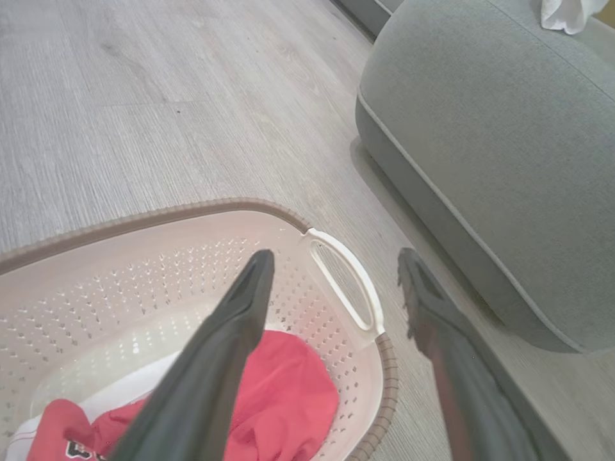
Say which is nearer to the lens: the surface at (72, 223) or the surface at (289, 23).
the surface at (72, 223)

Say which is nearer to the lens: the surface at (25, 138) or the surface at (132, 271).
the surface at (132, 271)

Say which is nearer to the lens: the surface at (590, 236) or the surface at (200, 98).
the surface at (590, 236)

